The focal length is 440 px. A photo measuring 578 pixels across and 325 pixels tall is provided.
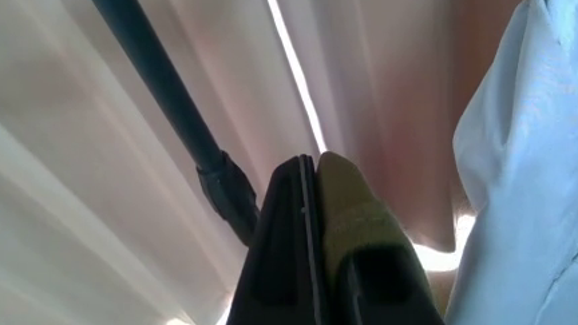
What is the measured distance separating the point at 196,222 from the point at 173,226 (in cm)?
4.4

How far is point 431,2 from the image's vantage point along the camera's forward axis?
0.58m

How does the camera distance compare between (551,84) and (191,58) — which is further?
(191,58)

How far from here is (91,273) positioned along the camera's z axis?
844 millimetres

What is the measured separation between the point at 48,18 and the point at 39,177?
0.860ft

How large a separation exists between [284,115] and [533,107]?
52.6cm

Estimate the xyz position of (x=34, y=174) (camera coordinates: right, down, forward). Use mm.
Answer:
(-381, 18, 632)

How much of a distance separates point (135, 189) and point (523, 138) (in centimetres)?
66.8

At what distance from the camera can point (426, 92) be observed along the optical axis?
69.6 cm

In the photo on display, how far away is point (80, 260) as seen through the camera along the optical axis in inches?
31.74

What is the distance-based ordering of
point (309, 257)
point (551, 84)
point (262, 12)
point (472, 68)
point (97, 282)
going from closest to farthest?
point (309, 257), point (551, 84), point (262, 12), point (472, 68), point (97, 282)

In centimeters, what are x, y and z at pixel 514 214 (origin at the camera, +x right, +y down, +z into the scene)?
(8.9, 2.1, 17.0)

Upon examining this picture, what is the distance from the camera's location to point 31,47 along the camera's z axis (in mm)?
511

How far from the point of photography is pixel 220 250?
2.999 feet

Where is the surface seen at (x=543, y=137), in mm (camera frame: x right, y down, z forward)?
(89, -9, 151)

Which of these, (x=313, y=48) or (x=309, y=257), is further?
(x=313, y=48)

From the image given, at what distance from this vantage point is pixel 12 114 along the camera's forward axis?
1.817ft

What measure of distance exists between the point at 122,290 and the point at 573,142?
92.2 centimetres

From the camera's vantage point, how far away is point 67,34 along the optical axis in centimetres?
49.8

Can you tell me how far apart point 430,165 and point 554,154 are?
0.70 m

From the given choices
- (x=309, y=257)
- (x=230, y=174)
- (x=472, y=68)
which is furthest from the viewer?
(x=472, y=68)

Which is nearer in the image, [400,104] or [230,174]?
[230,174]

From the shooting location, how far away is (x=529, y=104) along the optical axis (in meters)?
0.14
